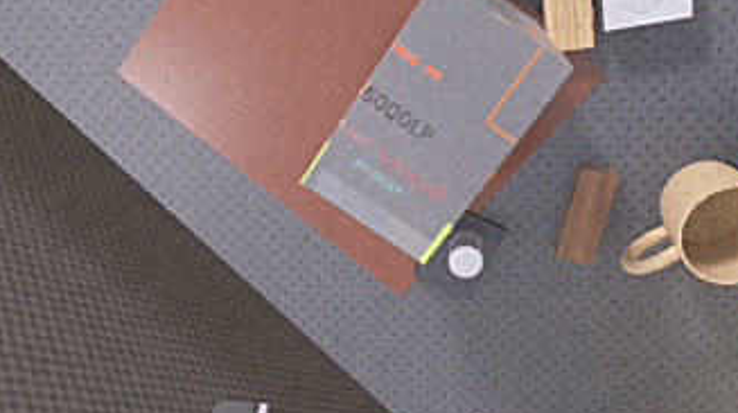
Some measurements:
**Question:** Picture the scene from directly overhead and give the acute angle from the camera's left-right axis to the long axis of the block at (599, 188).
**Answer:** 80 degrees

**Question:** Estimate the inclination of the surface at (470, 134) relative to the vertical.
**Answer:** 90 degrees

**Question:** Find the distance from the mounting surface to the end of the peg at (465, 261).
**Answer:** 38 millimetres

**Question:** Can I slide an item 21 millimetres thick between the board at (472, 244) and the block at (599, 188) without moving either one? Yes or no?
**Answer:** Yes

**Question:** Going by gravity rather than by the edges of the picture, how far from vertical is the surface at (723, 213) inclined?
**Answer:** 90 degrees

